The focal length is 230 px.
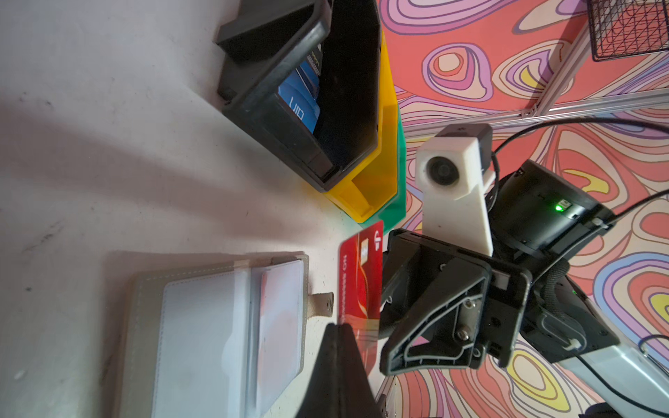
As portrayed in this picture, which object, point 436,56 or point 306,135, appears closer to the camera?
point 306,135

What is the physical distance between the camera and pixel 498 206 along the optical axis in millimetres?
206

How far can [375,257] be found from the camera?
0.355 ft

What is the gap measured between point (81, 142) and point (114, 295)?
0.058m

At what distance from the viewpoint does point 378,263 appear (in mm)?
111

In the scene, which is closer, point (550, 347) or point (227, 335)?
point (227, 335)

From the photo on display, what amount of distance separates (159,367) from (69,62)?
12.2cm

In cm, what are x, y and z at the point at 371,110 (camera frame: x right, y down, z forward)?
(3.3, -8.4, 22.1)

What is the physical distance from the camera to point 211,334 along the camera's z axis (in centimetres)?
13.2

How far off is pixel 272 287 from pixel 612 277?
0.859m

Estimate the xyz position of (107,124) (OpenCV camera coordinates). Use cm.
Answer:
(-9.4, -3.1, 9.5)

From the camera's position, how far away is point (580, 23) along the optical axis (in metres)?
0.504

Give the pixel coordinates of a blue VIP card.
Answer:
(300, 105)

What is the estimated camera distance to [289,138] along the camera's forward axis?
155mm

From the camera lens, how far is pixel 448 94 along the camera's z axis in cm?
71.2

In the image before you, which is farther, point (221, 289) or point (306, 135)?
point (306, 135)

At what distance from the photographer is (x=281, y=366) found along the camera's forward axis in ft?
0.608

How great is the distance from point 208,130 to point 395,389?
0.833 meters
